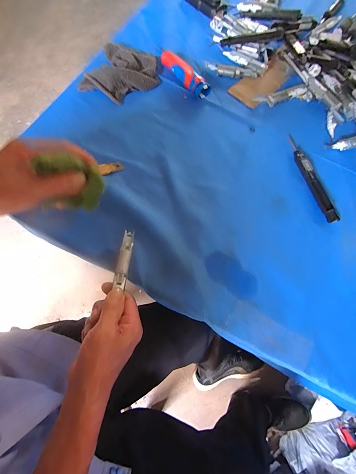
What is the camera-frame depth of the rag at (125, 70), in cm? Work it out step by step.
Edges: (79, 88), (161, 66)
Actual span parallel to the image plane: about 16.7 cm
Span in the image = sqrt((161 - 79)^2 + (88 - 66)^2) = 85 px
Focal length: about 240 px
Depth = focal length * actual span / span in the image = 240 * 16.7 / 85 = 47.2 cm
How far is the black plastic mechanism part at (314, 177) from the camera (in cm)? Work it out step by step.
Edges: (289, 136), (335, 222)
Actual span parallel to the image plane: about 16.7 cm
Span in the image = sqrt((335 - 289)^2 + (222 - 136)^2) = 98 px
Depth = focal length * actual span / span in the image = 240 * 16.7 / 98 = 40.9 cm
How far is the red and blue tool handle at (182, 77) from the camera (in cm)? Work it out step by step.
Edges: (161, 53), (207, 95)
Actual span parallel to the image plane: about 12.3 cm
Span in the image = sqrt((207 - 161)^2 + (95 - 53)^2) = 62 px
Depth = focal length * actual span / span in the image = 240 * 12.3 / 62 = 47.6 cm
